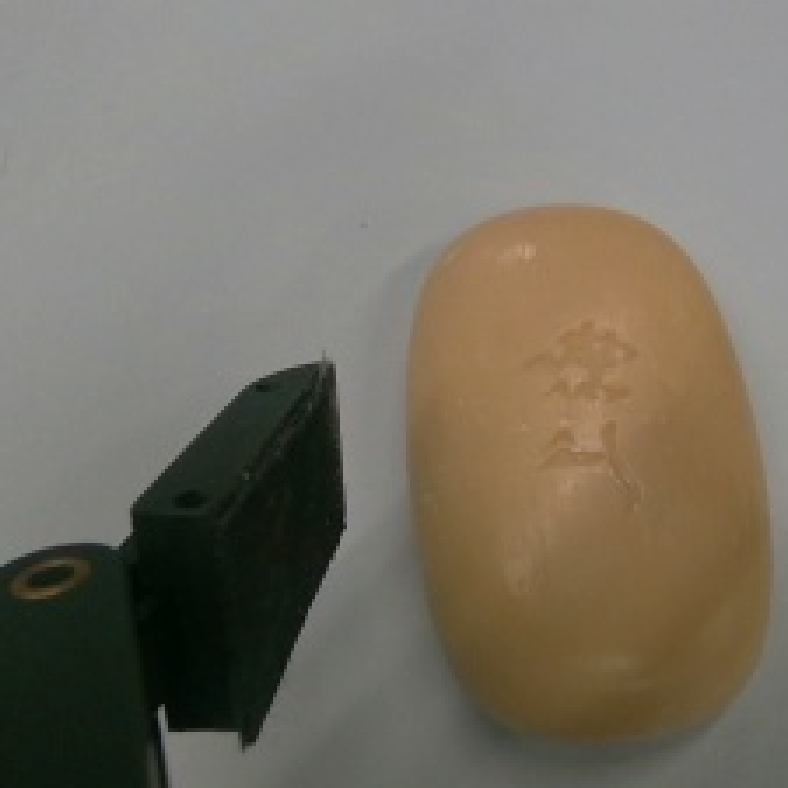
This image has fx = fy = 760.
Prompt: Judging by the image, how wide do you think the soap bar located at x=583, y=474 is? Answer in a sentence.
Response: In reality, the soap bar located at x=583, y=474 is 5.8 centimetres wide.

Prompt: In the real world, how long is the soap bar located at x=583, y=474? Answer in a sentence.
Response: End to end, the soap bar located at x=583, y=474 spans about 9.0 centimetres.

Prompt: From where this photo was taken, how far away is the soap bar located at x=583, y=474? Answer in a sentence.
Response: The camera is separated from the soap bar located at x=583, y=474 by 11.7 centimetres.

